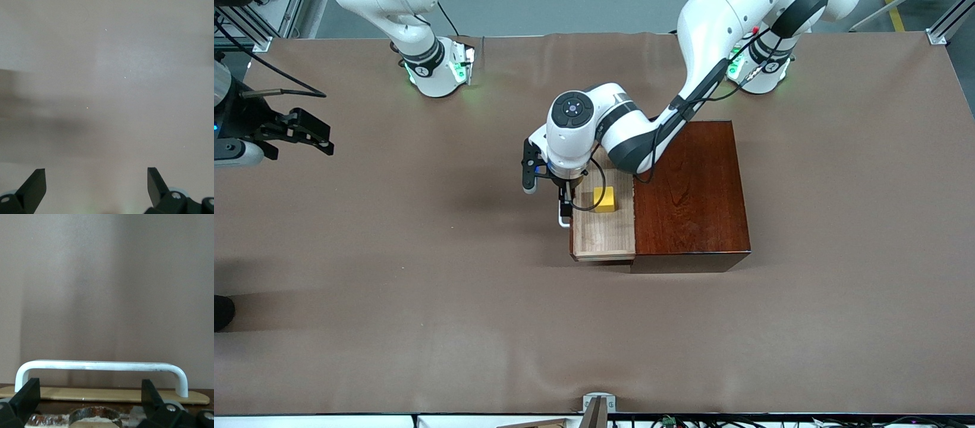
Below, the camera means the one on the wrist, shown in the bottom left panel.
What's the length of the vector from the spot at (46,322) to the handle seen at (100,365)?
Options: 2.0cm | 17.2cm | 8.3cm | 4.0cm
17.2cm
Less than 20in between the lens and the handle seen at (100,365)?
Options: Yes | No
Yes
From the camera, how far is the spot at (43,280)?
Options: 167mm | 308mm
308mm
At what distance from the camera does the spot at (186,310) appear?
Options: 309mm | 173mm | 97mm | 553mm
309mm
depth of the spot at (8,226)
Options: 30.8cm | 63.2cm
30.8cm
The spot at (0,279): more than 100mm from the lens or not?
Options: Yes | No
Yes
